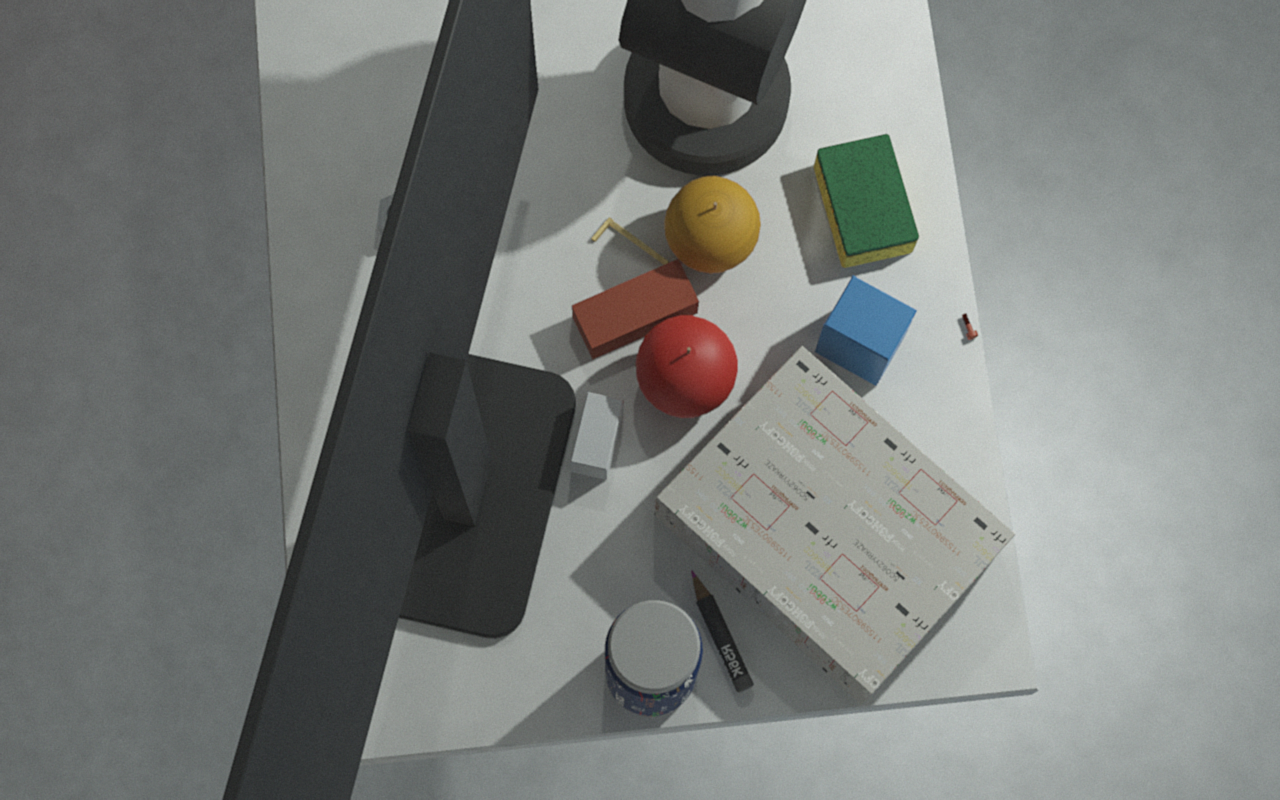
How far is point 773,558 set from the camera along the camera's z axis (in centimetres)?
145.1

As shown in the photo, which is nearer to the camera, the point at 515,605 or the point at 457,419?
the point at 457,419

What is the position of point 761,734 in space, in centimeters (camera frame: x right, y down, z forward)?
(15.0, 41.2, 236.7)

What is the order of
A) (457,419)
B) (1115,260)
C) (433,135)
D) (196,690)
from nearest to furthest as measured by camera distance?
1. (433,135)
2. (457,419)
3. (196,690)
4. (1115,260)

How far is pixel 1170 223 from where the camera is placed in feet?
8.393

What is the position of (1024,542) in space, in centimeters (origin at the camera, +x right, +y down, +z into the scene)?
(48.8, 18.1, 243.7)

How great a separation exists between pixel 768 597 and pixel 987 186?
1.263m

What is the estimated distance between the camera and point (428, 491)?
1.408 metres

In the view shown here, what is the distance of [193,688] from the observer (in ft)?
7.788

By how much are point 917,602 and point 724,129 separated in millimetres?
421

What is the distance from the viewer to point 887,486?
1467 mm

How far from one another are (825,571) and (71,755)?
126.6cm

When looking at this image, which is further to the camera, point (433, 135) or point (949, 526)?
point (949, 526)

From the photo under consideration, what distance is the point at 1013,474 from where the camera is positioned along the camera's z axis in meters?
2.461

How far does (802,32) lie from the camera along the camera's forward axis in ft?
5.383

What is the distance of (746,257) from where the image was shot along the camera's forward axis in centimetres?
154.6

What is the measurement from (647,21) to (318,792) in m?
0.609
